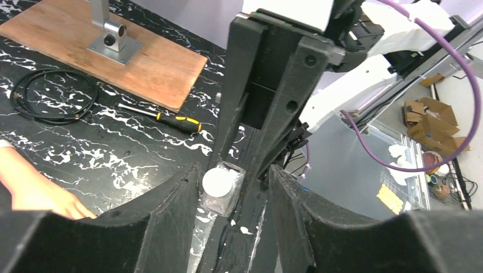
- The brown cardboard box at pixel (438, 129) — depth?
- About 2.267 m.
